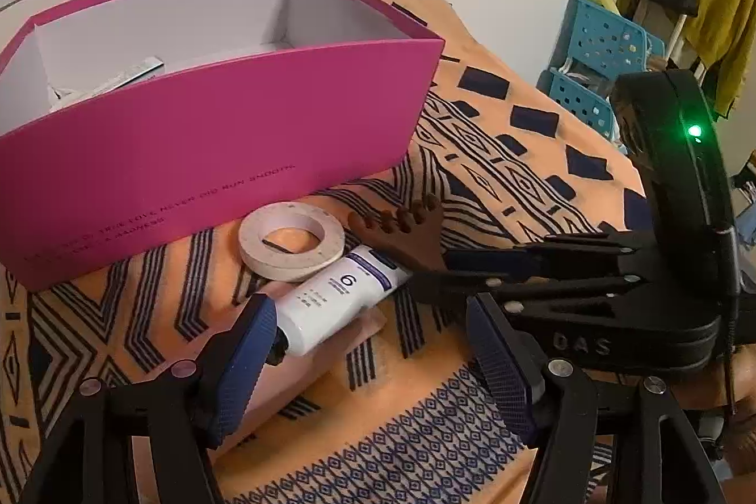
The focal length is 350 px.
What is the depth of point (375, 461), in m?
0.126
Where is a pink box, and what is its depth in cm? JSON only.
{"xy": [292, 84], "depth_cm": 16.0}
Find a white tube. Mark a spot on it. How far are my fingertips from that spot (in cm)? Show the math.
Where the fingertips would meet: pixel (370, 299), depth: about 13.1 cm
White tube: pixel (311, 312), depth: about 13.5 cm
Forward = object depth - fingertip depth = 13.5 - 13.1 = 0.4 cm
Right of the fingertips: about -2.4 cm
Down from the fingertips: about 0.7 cm
Straight-line distance = sqrt(forward^2 + right^2 + down^2) = sqrt(0.4^2 + (-2.4)^2 + 0.7^2) = 2.5 cm
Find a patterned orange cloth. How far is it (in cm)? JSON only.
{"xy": [397, 448], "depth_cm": 13.1}
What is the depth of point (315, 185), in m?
0.229
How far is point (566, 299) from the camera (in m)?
0.113
